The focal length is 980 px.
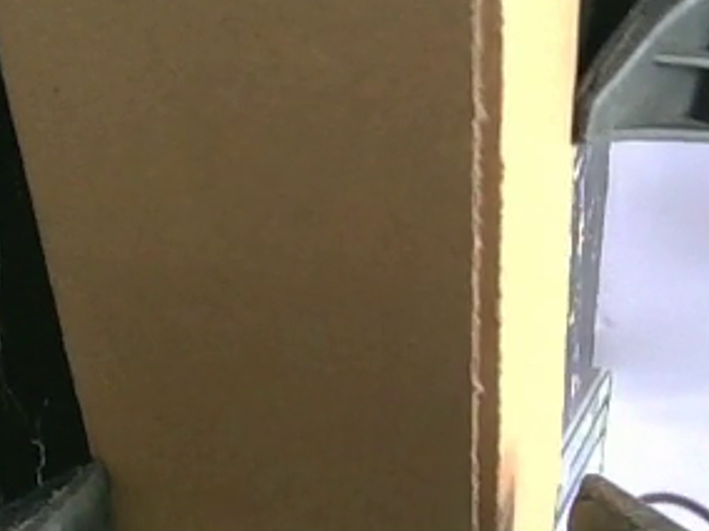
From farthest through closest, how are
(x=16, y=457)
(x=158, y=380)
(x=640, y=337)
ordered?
(x=640, y=337), (x=16, y=457), (x=158, y=380)

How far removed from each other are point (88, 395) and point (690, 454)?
74.5 cm

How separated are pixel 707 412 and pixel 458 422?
2.368 feet

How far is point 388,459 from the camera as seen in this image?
12.3 centimetres

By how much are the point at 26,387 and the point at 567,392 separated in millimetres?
532

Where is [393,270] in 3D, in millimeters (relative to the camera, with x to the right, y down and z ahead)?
(4, 1, 113)

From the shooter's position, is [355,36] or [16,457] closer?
[355,36]

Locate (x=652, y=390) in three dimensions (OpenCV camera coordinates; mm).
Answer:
(243, 103, 792)

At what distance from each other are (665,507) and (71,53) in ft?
2.60

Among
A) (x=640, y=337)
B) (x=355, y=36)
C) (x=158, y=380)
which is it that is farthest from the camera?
(x=640, y=337)

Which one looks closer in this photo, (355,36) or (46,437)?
(355,36)

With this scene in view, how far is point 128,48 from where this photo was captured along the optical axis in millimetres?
111

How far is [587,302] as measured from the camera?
2.295ft

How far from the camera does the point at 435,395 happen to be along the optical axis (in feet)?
0.39

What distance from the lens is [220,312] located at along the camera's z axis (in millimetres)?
122

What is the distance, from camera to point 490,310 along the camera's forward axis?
0.11m

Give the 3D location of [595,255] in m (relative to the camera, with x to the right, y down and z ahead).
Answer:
(0.172, -0.006, 0.706)

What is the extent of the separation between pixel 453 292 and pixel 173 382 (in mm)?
41

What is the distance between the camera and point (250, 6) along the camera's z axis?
0.343 ft

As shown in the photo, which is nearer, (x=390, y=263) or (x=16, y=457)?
(x=390, y=263)

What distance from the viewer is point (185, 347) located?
0.13m

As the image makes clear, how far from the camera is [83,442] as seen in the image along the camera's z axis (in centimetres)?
18.8
